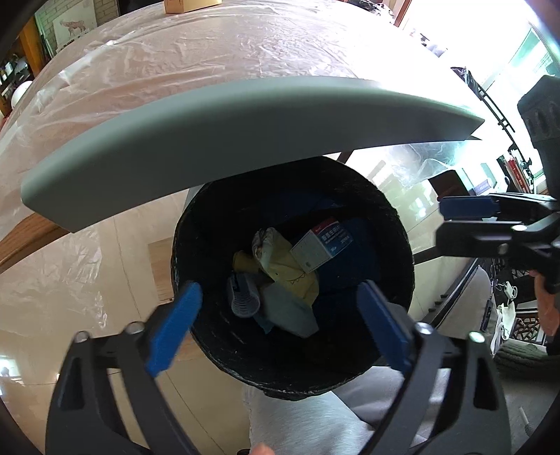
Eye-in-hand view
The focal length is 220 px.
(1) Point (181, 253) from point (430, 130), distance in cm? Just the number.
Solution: 21.2
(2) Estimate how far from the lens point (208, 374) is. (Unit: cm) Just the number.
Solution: 61.2
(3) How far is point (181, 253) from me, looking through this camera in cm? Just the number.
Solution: 17.5
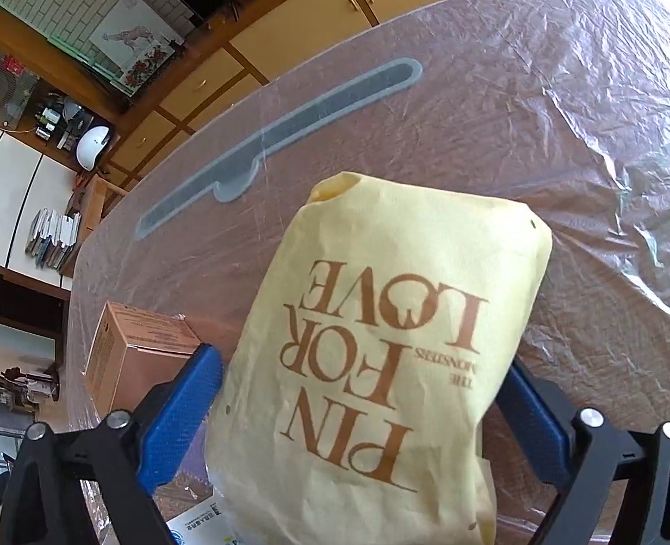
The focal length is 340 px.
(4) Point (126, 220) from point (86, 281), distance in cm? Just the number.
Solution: 10.0
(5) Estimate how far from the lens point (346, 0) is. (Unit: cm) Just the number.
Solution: 102.9
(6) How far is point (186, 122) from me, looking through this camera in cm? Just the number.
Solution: 140.6
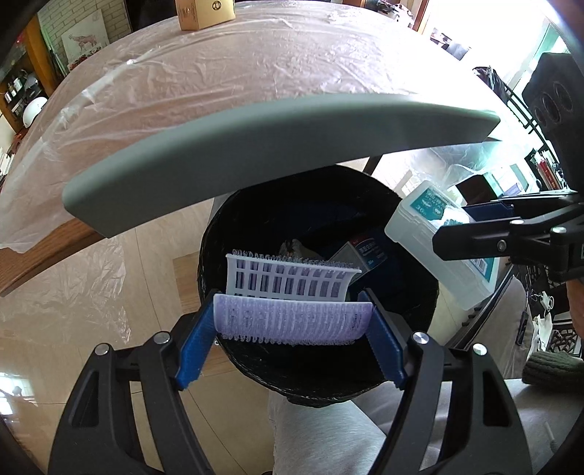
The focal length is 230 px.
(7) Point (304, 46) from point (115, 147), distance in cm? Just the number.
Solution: 15.6
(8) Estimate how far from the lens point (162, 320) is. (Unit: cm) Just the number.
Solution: 73.6
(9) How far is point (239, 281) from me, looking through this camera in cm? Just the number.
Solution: 11.1
